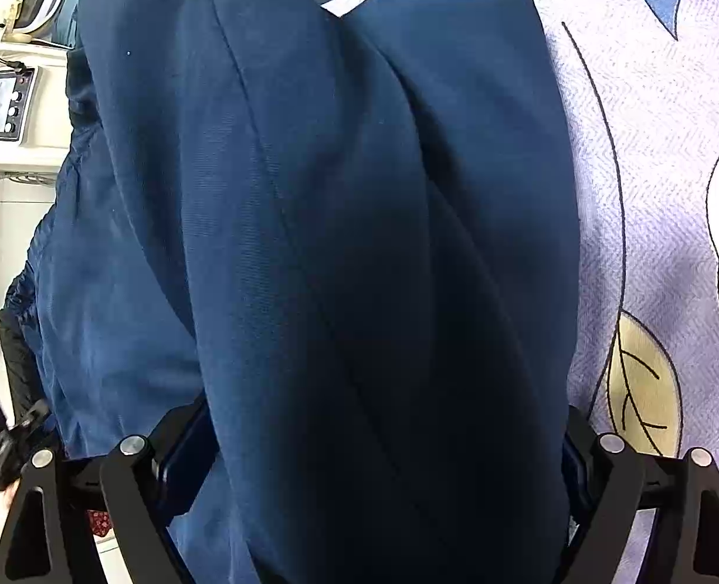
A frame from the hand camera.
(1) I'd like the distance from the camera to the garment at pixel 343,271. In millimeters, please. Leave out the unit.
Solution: 67
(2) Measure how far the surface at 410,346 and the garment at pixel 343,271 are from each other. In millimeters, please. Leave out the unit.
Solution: 20
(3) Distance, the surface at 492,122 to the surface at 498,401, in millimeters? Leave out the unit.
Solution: 69
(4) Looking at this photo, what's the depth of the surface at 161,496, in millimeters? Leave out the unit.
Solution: 64
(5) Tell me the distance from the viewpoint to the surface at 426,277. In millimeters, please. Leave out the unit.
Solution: 73
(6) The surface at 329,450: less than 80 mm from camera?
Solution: Yes
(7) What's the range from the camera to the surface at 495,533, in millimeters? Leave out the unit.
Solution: 62
